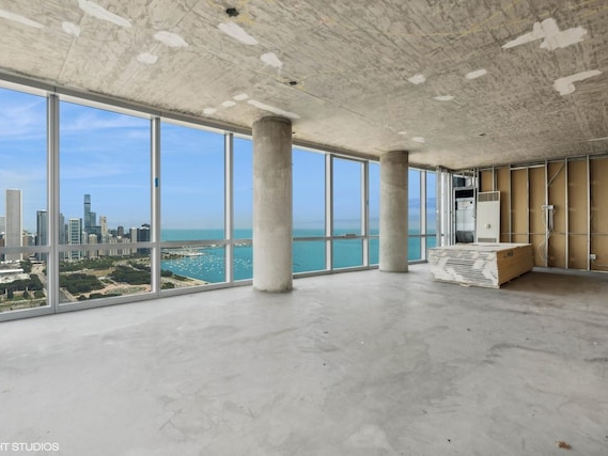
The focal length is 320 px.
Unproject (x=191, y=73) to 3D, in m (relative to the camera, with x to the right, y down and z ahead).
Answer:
(-1.50, -2.08, 4.34)

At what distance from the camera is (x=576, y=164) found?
9.19 meters

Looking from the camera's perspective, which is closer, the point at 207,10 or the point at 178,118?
the point at 207,10

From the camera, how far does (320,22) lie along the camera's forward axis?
3.20 metres

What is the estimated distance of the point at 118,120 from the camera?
5664 mm

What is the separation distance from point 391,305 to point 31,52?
19.1 ft

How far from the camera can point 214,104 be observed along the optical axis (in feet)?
17.8

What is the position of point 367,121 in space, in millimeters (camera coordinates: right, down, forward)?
(1242, -2096, 6232)

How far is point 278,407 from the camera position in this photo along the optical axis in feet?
7.09

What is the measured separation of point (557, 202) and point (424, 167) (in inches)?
159

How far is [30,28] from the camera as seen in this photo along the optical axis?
11.2ft

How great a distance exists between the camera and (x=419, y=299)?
17.8 feet

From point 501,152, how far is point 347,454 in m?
9.33

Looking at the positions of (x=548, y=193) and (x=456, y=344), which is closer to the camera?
(x=456, y=344)

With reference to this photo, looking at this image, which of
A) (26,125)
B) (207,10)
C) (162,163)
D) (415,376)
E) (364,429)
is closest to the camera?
(364,429)

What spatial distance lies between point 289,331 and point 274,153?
11.4 ft

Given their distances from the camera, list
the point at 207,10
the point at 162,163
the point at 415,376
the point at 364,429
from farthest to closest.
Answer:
the point at 162,163, the point at 207,10, the point at 415,376, the point at 364,429

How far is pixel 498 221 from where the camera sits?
1057cm

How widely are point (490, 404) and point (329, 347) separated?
4.93 ft

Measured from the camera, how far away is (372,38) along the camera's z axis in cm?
346

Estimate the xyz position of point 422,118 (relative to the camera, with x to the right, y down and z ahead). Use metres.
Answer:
(2.26, -2.09, 6.01)

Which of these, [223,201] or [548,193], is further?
[548,193]

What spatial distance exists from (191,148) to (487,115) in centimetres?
657
